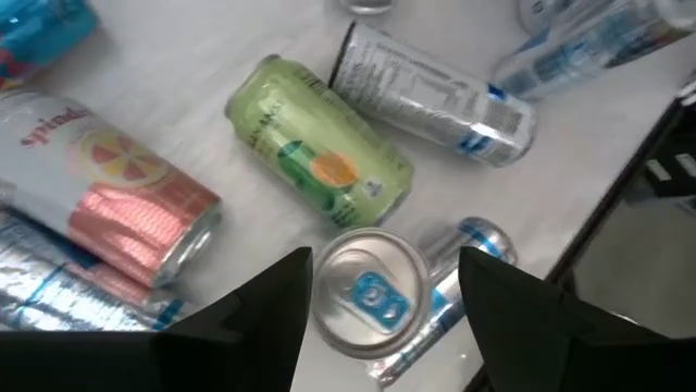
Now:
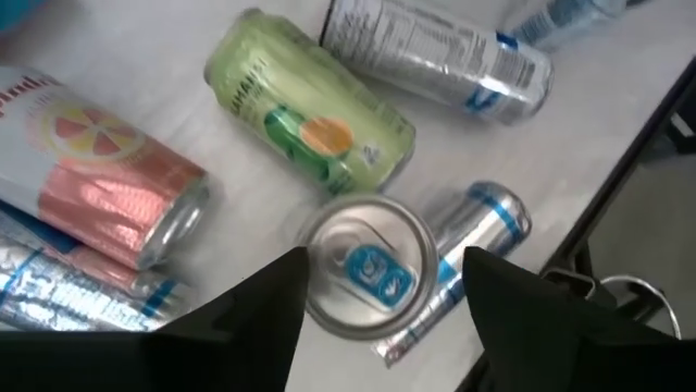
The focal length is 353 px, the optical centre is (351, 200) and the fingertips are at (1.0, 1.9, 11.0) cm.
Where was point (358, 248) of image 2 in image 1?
[362, 275]
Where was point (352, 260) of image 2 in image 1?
[357, 286]
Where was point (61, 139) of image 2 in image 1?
[96, 165]
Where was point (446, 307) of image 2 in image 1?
[436, 334]
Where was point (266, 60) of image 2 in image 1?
[284, 101]
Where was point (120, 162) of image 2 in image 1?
[146, 188]
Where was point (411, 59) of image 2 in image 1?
[411, 104]
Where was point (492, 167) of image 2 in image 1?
[481, 204]
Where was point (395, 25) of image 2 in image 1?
[398, 75]
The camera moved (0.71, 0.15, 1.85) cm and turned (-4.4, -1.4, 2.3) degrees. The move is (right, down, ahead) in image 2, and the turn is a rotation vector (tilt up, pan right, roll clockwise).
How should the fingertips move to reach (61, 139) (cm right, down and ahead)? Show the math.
Match in image 1: (96, 165)
Lens distortion: small
Corrected for the turn = (96, 165) rotated by (4.4, 1.4, -2.3) degrees = (105, 148)
Shift in x = 105 − 61 = 44 px
Pixels from centre = 105 − 351 = -246 px
Depth = (focal length × move right − pixels from centre × move ahead) ÷ shift = (353 × 0.71 − (-246) × 1.85) ÷ 44 = (250.63 − (-455.1)) ÷ 44 = 705.73 ÷ 44 = 16.0 cm
Right of the camera ≈ -13.3 cm
Down from the camera ≈ -2.8 cm
Offset = (right, down, depth) − fingertips = (-13.3, -2.8, 16.0) − (1.0, 1.9, 11.0) = (-14.3, -4.7, 5.0) cm
If I closed now, would that point be between the fingertips? no
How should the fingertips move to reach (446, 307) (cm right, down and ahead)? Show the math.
Match in image 1: (436, 334)
Lens distortion: small
Corrected for the turn = (436, 334) rotated by (4.4, 1.4, -2.3) degrees = (448, 301)
Shift in y = 301 − 307 = -6 px, too small to triangulate
Estimated depth ≈ 22.4 cm
Right of the camera = (x − centre x) × depth ÷ focal length = (446 − 351) × 22.4 ÷ 353 = 6.0 cm
Down from the camera = (y − centre y) × depth ÷ focal length = (307 − 200) × 22.4 ÷ 353 = 6.8 cm
Offset = (right, down, depth) − fingertips = (6.0, 6.8, 22.4) − (1.0, 1.9, 11.0) = (5.0, 4.9, 11.4) cm
If I closed now, would that point be between the fingertips? no
